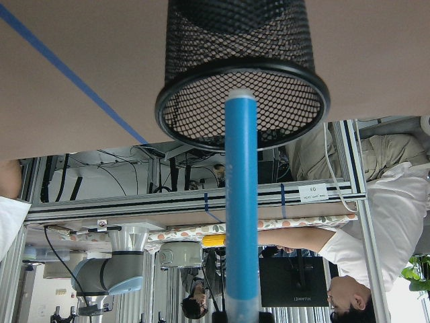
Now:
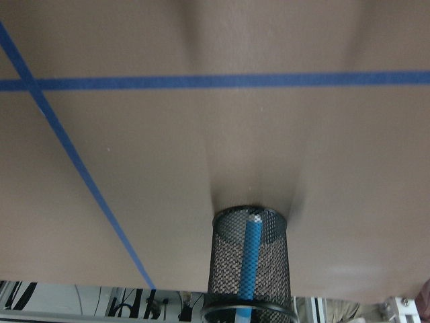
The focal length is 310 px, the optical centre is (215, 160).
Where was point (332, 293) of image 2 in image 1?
[376, 107]
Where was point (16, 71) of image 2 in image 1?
out of view
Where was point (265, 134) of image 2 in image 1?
out of view
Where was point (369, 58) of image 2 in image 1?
out of view
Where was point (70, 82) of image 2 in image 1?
out of view
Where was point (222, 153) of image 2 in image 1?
out of view
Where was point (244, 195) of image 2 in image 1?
out of view
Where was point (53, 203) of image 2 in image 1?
out of view
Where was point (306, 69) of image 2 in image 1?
out of view
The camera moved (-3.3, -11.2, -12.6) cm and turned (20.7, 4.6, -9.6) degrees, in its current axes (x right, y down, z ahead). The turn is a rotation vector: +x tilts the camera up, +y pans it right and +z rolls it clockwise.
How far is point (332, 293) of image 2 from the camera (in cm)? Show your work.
In image 1: (376, 107)
Lens distortion: small
Corrected for the turn = (376, 107) rotated by (-20.7, -4.6, 9.6) degrees = (345, 245)
Parallax in y = 245 − 293 = -48 px
Pixels from centre = 245 − 160 = 85 px
Depth = (focal length × move down − pixels from centre × move ahead) / parallax = (310 × (-11.2) − 85 × (-12.6)) / (-48) = (-3472 − (-1071)) / (-48) = -2401 / (-48) = 50.0 cm
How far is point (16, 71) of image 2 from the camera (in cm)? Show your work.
In image 1: out of view, so can't triangulate
Estimated depth ≈ 21.8 cm
